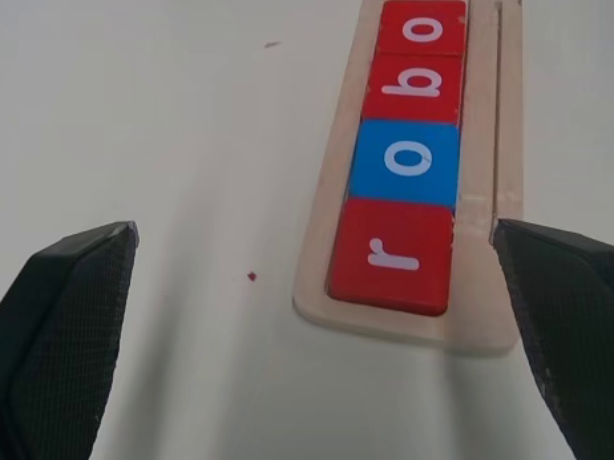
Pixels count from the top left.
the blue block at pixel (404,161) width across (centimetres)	2.8
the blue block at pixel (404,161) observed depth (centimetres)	14.8
